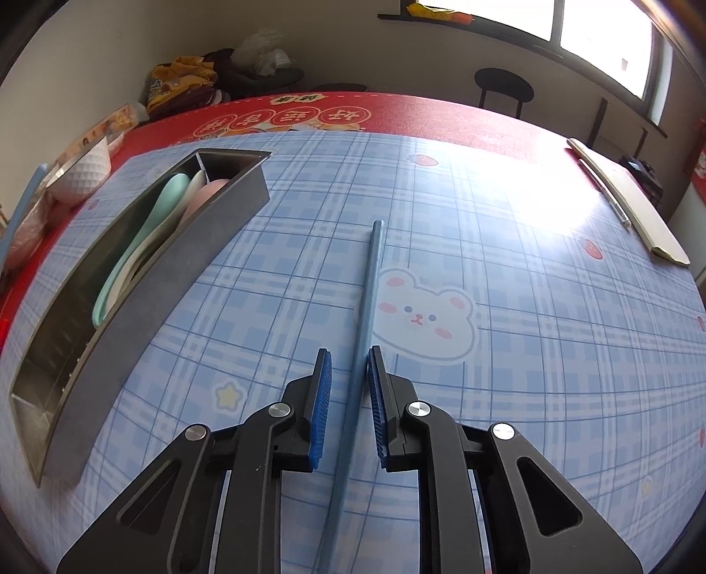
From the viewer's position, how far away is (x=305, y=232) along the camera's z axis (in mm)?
181

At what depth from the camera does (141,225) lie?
17.1cm

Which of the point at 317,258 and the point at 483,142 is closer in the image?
the point at 317,258

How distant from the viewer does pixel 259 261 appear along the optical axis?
16.8 cm

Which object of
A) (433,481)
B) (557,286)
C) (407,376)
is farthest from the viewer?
(557,286)

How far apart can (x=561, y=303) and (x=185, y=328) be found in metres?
0.240

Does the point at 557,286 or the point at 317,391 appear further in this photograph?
the point at 557,286

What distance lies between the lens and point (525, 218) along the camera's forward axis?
0.187m

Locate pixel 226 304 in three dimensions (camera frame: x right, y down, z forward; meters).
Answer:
(-0.072, 0.007, 0.150)

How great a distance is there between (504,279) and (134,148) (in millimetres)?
637

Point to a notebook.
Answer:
(631, 202)

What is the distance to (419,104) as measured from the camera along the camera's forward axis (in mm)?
346

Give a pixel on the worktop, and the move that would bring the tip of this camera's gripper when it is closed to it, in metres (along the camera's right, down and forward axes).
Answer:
(529, 247), offset (0.133, -0.071, 0.039)

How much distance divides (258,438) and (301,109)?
426 mm

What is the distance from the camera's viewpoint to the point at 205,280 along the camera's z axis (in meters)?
0.162

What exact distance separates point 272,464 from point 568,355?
0.165m

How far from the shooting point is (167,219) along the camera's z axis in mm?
165

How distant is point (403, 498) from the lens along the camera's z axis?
0.091 meters

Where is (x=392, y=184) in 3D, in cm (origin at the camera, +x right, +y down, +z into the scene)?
(3.7, -9.0, 21.0)
